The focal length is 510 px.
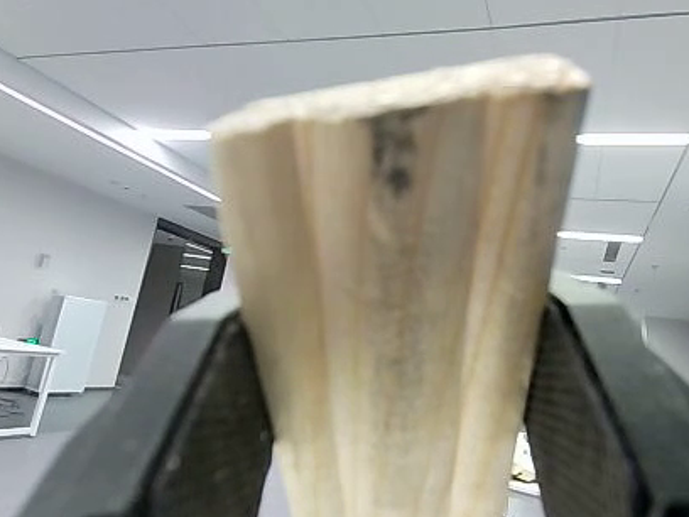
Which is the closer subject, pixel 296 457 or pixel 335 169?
pixel 335 169

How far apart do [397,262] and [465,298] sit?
0.035ft

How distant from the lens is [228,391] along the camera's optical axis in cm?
6.9

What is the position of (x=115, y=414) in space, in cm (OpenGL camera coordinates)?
(-2.7, -1.9, -6.2)

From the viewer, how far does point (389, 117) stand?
5.7cm

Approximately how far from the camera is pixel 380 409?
0.076 metres

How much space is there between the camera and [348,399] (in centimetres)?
7.5

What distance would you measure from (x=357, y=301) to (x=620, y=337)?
34mm

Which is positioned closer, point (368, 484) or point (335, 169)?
point (335, 169)

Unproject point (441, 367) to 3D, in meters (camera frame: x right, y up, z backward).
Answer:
(0.014, -0.016, -0.071)

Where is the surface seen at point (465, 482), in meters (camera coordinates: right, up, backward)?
(0.020, -0.037, -0.083)

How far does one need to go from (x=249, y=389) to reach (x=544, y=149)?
51 millimetres

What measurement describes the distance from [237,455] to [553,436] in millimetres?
44

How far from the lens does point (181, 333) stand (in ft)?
0.234

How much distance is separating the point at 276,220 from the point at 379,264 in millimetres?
14

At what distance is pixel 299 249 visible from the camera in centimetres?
6.5

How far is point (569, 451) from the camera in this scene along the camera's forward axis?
6.5 centimetres

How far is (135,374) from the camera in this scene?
6.7 centimetres

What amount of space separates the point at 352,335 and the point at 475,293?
1.8 centimetres

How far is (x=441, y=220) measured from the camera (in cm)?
6.2
